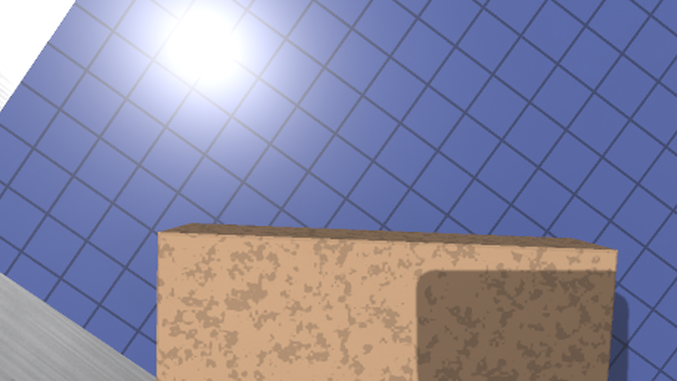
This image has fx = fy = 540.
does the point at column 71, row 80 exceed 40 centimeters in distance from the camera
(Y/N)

N

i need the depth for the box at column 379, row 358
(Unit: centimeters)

I'd estimate 14.7 centimeters.

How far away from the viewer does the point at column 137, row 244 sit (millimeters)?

Roughly 181 millimeters.

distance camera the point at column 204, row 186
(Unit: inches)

7.1 inches or so.

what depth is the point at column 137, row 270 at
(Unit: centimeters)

About 18.1 centimeters from the camera.

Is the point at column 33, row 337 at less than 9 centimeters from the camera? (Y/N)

N

